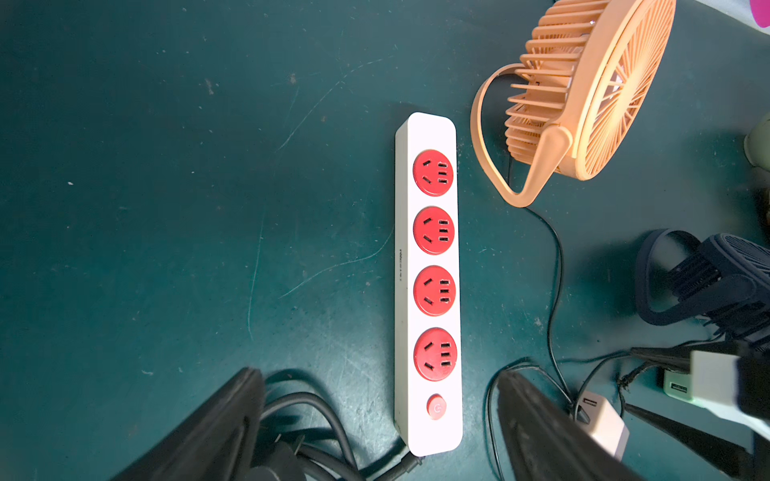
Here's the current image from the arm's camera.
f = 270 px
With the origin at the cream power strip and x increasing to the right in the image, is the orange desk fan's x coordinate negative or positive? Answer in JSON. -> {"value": "positive"}
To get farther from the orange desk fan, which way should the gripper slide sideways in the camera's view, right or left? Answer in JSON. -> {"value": "left"}
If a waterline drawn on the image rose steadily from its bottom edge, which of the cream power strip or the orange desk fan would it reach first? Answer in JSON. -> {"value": "the cream power strip"}
